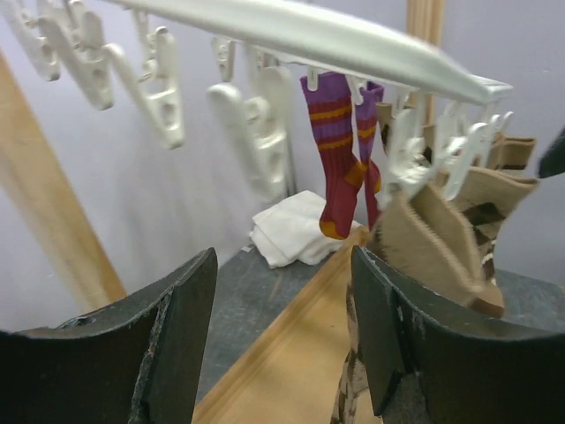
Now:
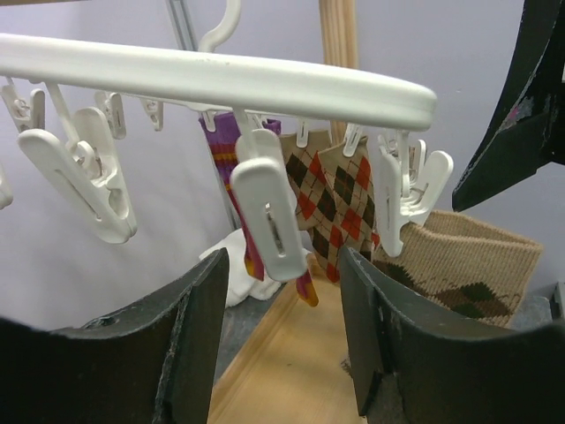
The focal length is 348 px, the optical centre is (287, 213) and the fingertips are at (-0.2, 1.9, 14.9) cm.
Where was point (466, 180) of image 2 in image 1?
[557, 147]
